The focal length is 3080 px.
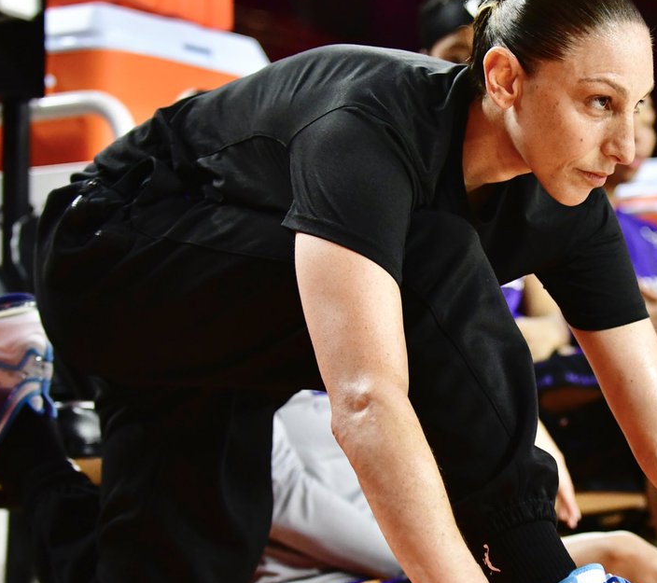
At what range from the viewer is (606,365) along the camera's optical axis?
10.1 feet

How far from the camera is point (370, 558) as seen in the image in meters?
3.81

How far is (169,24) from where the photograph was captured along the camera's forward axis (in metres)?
6.16

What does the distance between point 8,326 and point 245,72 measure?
2881 mm

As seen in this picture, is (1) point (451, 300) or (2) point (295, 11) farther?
(2) point (295, 11)

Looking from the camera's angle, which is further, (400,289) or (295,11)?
(295,11)

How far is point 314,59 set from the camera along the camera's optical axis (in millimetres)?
2891

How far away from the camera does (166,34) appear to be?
615 cm

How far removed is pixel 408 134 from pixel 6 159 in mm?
2650

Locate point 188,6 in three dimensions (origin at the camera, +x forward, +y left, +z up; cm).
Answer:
(644, 29, 59)

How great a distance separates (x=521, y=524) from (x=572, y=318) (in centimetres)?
51

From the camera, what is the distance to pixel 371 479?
2.39 meters

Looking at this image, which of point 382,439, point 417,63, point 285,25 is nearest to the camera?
point 382,439

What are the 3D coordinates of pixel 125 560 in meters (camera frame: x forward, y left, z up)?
(3.30, 0.22, -0.29)

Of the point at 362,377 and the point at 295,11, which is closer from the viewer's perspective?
the point at 362,377

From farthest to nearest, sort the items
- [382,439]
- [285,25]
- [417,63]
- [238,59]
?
[285,25], [238,59], [417,63], [382,439]

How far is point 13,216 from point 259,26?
15731mm

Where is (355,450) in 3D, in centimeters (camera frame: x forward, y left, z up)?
(242, -2, -12)

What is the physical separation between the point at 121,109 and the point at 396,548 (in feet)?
9.43

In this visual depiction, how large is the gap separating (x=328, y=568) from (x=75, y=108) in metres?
1.71

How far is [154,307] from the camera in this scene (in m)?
3.02

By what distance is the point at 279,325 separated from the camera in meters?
2.91

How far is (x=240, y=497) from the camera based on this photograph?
336cm
